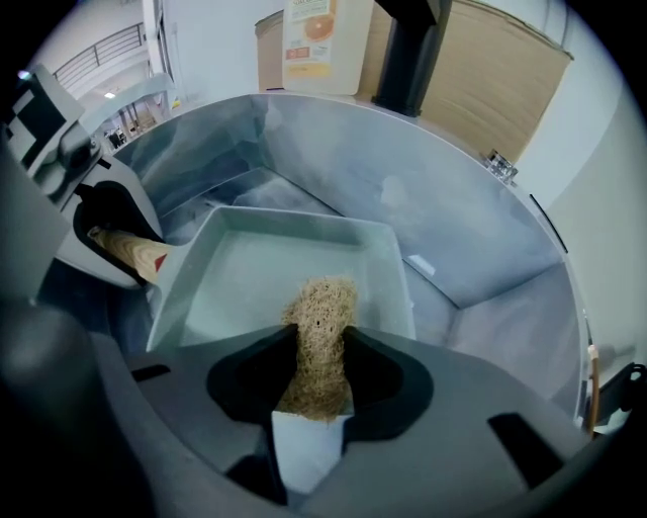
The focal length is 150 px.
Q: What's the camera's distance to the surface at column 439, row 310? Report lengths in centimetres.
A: Close to 15.0 cm.
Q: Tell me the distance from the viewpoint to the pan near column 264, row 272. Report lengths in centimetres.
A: That's 15.2 cm.
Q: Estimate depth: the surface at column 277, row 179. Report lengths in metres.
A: Around 0.249 m.
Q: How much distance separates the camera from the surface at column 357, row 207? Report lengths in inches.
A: Roughly 7.1 in.
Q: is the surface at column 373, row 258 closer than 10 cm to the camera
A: No.
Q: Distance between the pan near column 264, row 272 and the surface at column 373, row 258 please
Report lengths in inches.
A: They're about 4.7 in apart.
